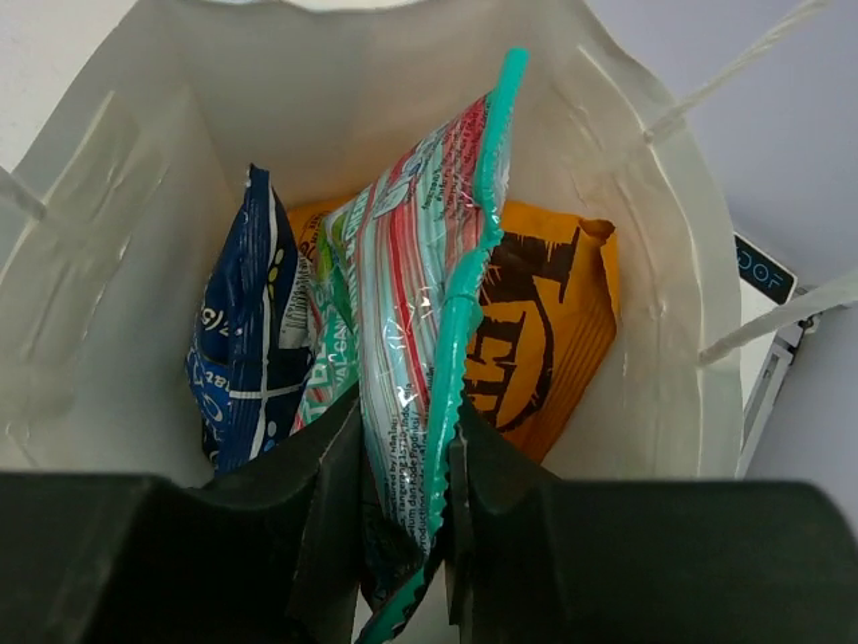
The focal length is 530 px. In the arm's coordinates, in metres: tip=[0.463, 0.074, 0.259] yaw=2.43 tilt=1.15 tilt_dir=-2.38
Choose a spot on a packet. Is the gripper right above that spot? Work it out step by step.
Packet: pixel (248, 358)
Where the gripper would land: (407, 388)
Error right in the picture ≈ -0.049 m
Error up in the picture ≈ 0.014 m
Picture right, in the arm's axes = (cos(yaw), sin(yaw)) = (cos(2.43), sin(2.43)) = (-0.757, 0.653)
Picture up, in the arm's axes = (-sin(yaw), cos(yaw)) = (-0.653, -0.757)
Move = error right × picture right + error up × picture up = -0.049 × (-0.757, 0.653) + 0.014 × (-0.653, -0.757) = (0.028, -0.043) m
New position = tip + move = (0.463, 0.074) + (0.028, -0.043) = (0.491, 0.031) m
Length of the move = √(0.028² + (-0.043)²) = 0.051 m
Lined up (within 0.02 m)? 0.051 ≥ 0.02, so no
